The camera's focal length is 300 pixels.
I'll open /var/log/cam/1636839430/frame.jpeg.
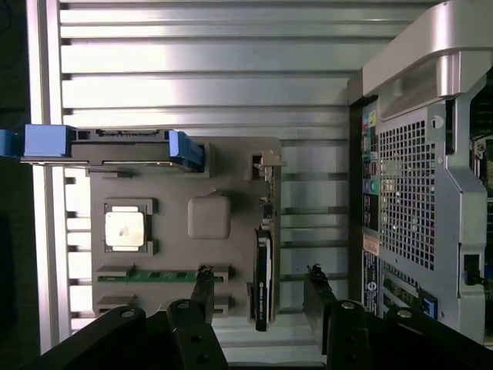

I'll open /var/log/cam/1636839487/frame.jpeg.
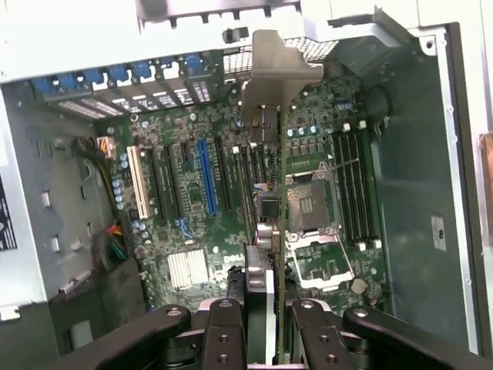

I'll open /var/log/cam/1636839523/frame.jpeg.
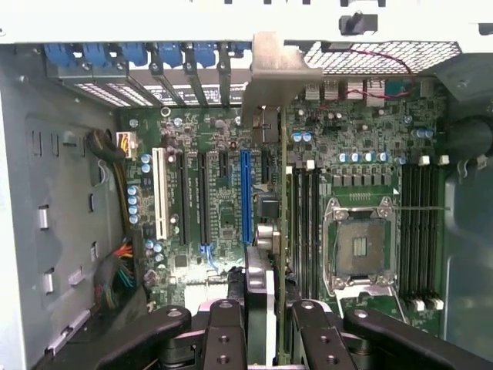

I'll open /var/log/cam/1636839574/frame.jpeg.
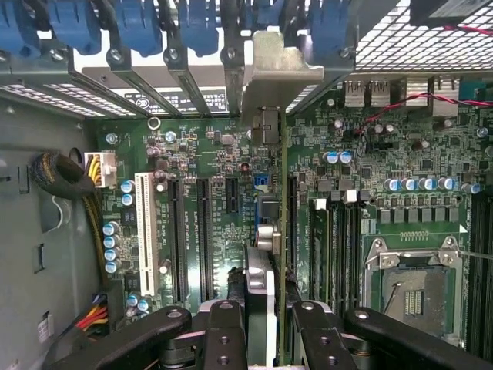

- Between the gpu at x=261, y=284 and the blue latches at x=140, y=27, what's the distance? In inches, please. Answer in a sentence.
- The estimated distance from the blue latches at x=140, y=27 to the gpu at x=261, y=284 is 4.0 in.
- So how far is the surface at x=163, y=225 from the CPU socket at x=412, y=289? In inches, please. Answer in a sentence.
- In the real scene, the surface at x=163, y=225 and the CPU socket at x=412, y=289 are separated by 7.6 in, point to point.
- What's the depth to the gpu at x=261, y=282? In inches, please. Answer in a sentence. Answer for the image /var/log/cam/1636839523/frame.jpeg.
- The gpu at x=261, y=282 appears at a camera distance of 4.9 in.
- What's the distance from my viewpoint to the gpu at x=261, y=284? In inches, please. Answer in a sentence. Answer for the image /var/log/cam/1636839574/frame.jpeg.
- Along the camera's viewing axis, the gpu at x=261, y=284 is 4.8 in out.
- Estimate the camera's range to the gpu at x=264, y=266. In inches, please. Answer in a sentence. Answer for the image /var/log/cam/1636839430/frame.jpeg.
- Relative to the camera, the gpu at x=264, y=266 sits at a depth of 10.8 in.
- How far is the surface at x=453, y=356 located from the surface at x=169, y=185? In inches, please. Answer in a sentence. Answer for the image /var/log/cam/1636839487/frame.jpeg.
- The vector from the surface at x=453, y=356 to the surface at x=169, y=185 has a length of 12.9 in.
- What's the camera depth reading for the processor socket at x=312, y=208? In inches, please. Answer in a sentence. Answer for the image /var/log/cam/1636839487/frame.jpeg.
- Looking through the camera, the processor socket at x=312, y=208 is about 14.9 in away.
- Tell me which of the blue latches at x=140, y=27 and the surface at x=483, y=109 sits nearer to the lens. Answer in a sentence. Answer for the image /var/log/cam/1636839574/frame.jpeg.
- Of the blue latches at x=140, y=27 and the surface at x=483, y=109, the one in front from the camera's view is the blue latches at x=140, y=27.
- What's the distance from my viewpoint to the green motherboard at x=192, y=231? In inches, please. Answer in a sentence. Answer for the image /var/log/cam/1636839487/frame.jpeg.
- The distance between the camera and the green motherboard at x=192, y=231 comes out to 14.7 in.
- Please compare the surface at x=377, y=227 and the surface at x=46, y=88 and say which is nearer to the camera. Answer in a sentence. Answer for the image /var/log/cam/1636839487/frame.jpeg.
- Looking at the surface at x=377, y=227 and the surface at x=46, y=88, the camera sits closer to the surface at x=46, y=88.
